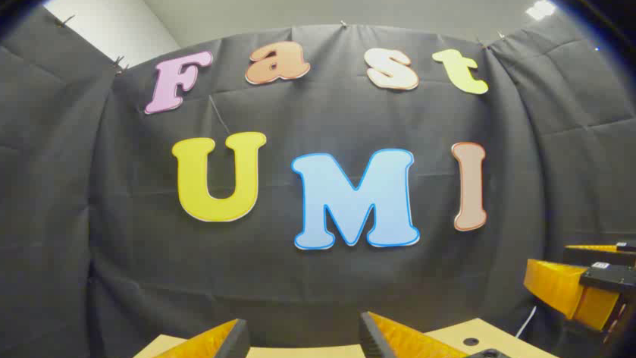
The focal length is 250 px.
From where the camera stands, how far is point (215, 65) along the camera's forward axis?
2.088 feet

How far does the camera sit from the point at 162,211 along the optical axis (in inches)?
21.89

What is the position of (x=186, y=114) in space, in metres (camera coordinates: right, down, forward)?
(-0.373, -0.225, 0.612)

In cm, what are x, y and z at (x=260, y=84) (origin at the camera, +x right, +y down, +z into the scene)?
(-15.4, -30.7, 62.5)

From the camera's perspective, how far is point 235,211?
1.854 feet

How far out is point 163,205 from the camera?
559 mm

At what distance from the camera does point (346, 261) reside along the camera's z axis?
555mm

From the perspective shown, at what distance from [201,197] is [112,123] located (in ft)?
1.619

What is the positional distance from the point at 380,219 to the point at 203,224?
1.453 ft

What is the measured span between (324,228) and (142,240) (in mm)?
515

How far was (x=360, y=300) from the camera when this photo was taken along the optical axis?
0.537 metres

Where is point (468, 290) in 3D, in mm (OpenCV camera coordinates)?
(463, 351, 551)

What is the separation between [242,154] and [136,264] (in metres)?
0.487

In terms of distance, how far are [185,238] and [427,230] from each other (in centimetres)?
63.7

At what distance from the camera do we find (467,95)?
64.8 cm

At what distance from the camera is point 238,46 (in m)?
0.657

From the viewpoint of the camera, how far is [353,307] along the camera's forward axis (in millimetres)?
534

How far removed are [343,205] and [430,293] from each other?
377 mm
